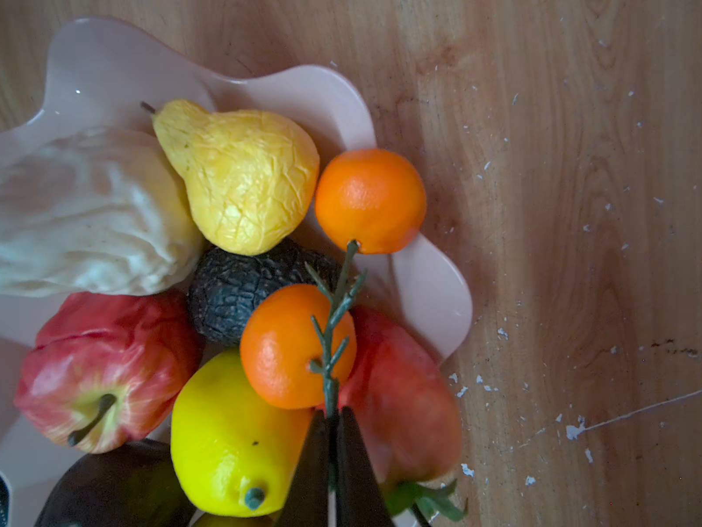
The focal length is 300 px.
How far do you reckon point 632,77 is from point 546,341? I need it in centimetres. Around 16.0 cm.
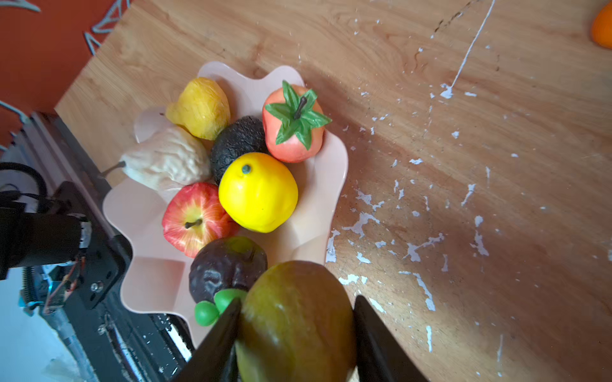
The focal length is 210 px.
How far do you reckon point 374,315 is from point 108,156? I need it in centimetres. Around 43.8 cm.
